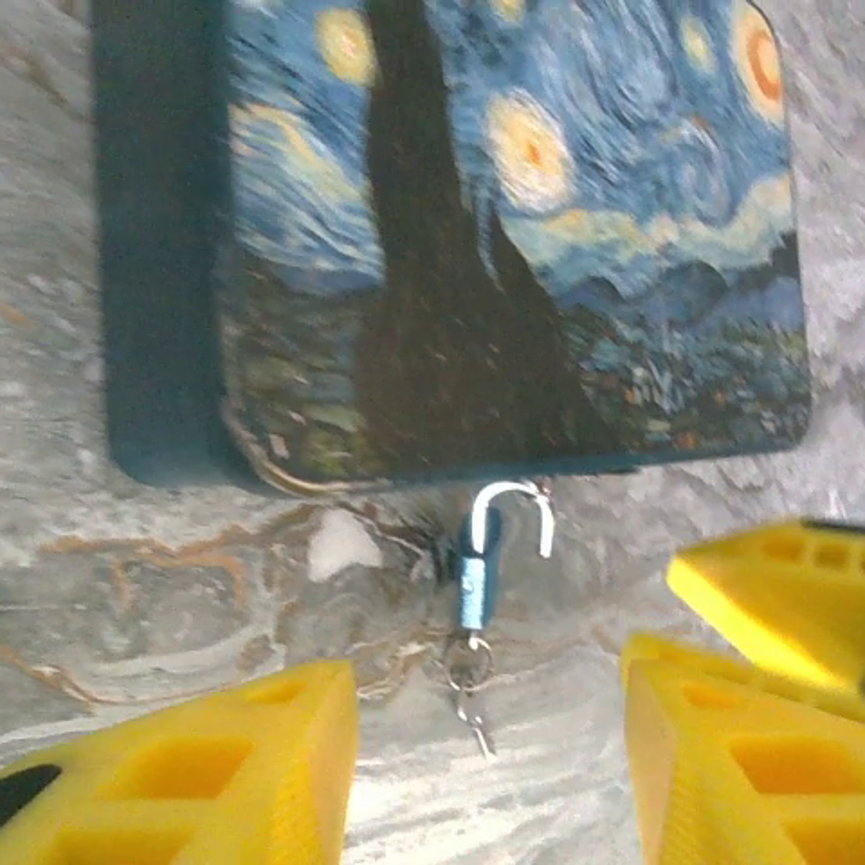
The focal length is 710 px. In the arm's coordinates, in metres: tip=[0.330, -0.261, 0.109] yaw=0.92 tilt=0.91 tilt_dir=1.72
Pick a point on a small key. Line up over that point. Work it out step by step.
Small key: at (473, 712)
Going straight down, the gripper lands at: (220, 633)
Gap right in the picture ~ 0.078 m
Gap up in the picture ~ -0.028 m
Picture right, in the arm's axes = (cos(yaw), sin(yaw)) = (cos(0.92), sin(0.92)) = (0.606, 0.796)
Picture up, in the arm's axes = (-sin(yaw), cos(yaw)) = (-0.796, 0.606)
Move = gap right * picture right + gap up * picture up = 0.078 * (0.606, 0.796) + (-0.028) * (-0.796, 0.606) = (0.070, 0.045) m
New position = tip + move = (0.330, -0.261) + (0.070, 0.045) = (0.400, -0.216) m
Length of the move = sqrt(0.070**2 + 0.045**2) = 0.083 m
Lined up already (within 0.02 m)? 0.083 >= 0.02, so no
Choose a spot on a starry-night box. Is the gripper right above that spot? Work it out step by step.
Starry-night box: at (507, 233)
Going straight down, the gripper lands at: (220, 633)
Gap right in the picture ~ 0.019 m
Gap up in the picture ~ 0.076 m
Picture right, in the arm's axes = (cos(yaw), sin(yaw)) = (cos(0.92), sin(0.92)) = (0.606, 0.796)
Picture up, in the arm's axes = (-sin(yaw), cos(yaw)) = (-0.796, 0.606)
Move = gap right * picture right + gap up * picture up = 0.019 * (0.606, 0.796) + 0.076 * (-0.796, 0.606) = (-0.049, 0.061) m
New position = tip + move = (0.330, -0.261) + (-0.049, 0.061) = (0.281, -0.200) m
Length of the move = sqrt((-0.049)**2 + 0.061**2) = 0.078 m
Lined up (within 0.02 m)? 0.078 >= 0.02, so no
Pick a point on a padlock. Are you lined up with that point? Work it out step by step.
Padlock: at (474, 586)
Going straight down, the gripper lands at: (220, 633)
Gap right in the picture ~ 0.061 m
Gap up in the picture ~ 0.010 m
Picture right, in the arm's axes = (cos(yaw), sin(yaw)) = (cos(0.92), sin(0.92)) = (0.606, 0.796)
Picture up, in the arm's axes = (-sin(yaw), cos(yaw)) = (-0.796, 0.606)
Move = gap right * picture right + gap up * picture up = 0.061 * (0.606, 0.796) + 0.010 * (-0.796, 0.606) = (0.029, 0.055) m
New position = tip + move = (0.330, -0.261) + (0.029, 0.055) = (0.359, -0.206) m
Length of the move = sqrt(0.029**2 + 0.055**2) = 0.062 m
Lined up (within 0.02 m)? 0.062 >= 0.02, so no
